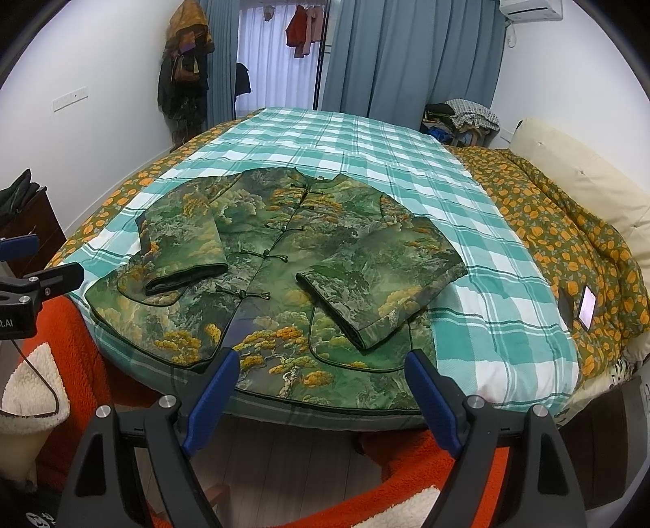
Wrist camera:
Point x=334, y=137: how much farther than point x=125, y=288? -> approximately 29 in
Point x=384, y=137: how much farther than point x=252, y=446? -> approximately 23 in
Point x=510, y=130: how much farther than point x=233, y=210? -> approximately 35 in
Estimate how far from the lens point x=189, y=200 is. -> approximately 18 in
